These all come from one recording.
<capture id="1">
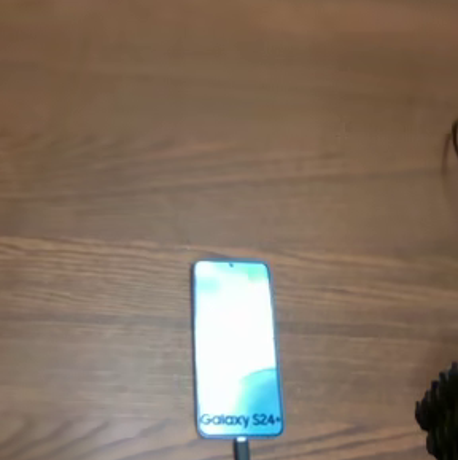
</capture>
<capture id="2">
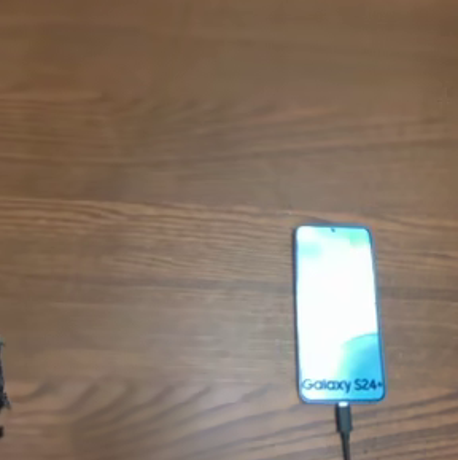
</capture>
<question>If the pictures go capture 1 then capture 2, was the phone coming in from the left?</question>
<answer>yes</answer>
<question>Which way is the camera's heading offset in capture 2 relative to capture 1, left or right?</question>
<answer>left</answer>
